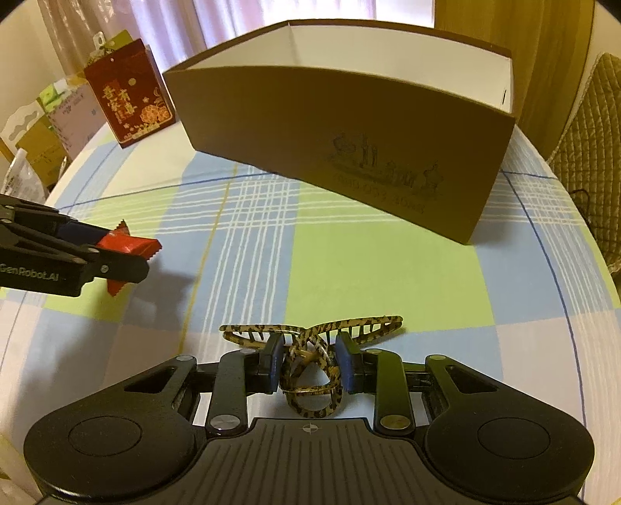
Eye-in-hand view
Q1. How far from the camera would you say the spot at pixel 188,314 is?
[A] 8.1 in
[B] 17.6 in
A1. A

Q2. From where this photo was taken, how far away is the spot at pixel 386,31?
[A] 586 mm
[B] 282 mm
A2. B

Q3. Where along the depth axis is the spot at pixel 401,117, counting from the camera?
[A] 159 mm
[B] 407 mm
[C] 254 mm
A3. A

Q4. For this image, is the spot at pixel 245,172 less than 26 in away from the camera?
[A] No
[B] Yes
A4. B

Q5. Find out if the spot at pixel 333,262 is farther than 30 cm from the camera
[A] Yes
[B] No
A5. B

